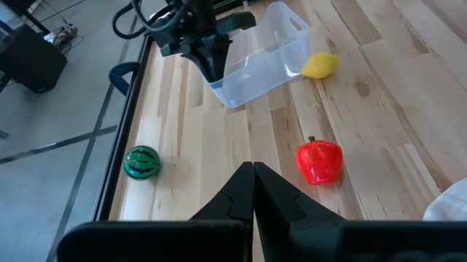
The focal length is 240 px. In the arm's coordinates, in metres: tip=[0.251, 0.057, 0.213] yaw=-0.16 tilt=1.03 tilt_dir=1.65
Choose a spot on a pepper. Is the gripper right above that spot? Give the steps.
Pepper: at (318, 156)
Going straight down, the gripper lands at: (315, 254)
Gap right in the picture ≈ 0.029 m
Gap up in the picture ≈ 0.104 m
Picture right, in the arm's axes = (cos(yaw), sin(yaw)) = (cos(-0.16), sin(-0.16)) = (0.987, -0.159)
Picture up, in the arm's axes = (-sin(yaw), cos(yaw)) = (0.159, 0.987)
Move = gap right × picture right + gap up × picture up = 0.029 × (0.987, -0.159) + 0.104 × (0.159, 0.987) = (0.045, 0.098) m
New position = tip + move = (0.251, 0.057) + (0.045, 0.098) = (0.296, 0.155) m
Distance to move = √(0.045² + 0.098²) = 0.108 m
Lined up (within 0.02 m)? 0.108 ≥ 0.02, so no
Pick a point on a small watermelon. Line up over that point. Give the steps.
Small watermelon: at (141, 161)
Going straight down, the gripper lands at: (315, 254)
Gap right in the picture ≈ -0.251 m
Gap up in the picture ≈ 0.150 m
Picture right, in the arm's axes = (cos(yaw), sin(yaw)) = (cos(-0.16), sin(-0.16)) = (0.987, -0.159)
Picture up, in the arm's axes = (-sin(yaw), cos(yaw)) = (0.159, 0.987)
Move = gap right × picture right + gap up × picture up = -0.251 × (0.987, -0.159) + 0.150 × (0.159, 0.987) = (-0.224, 0.188) m
New position = tip + move = (0.251, 0.057) + (-0.224, 0.188) = (0.027, 0.245) m
Distance to move = √((-0.224)² + 0.188²) = 0.292 m
Lined up to begin with (within 0.02 m)? 0.292 ≥ 0.02, so no
